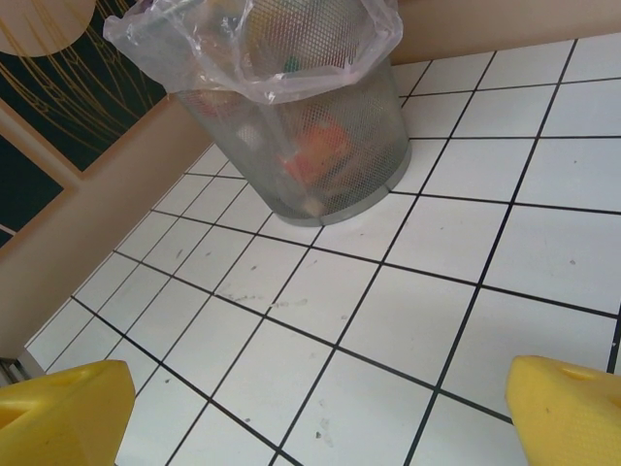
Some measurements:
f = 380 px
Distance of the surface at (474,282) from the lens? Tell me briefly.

I'd say 13.4 inches.

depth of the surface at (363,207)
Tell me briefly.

Its depth is about 18.2 inches.

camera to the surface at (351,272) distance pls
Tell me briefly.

About 16.2 inches.

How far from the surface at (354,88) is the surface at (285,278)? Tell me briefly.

My estimate is 8.6 inches.

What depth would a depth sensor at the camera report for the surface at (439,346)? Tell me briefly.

Its depth is about 12.5 inches.

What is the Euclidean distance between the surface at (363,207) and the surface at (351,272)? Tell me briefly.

Roughly 3.6 inches in a straight line.

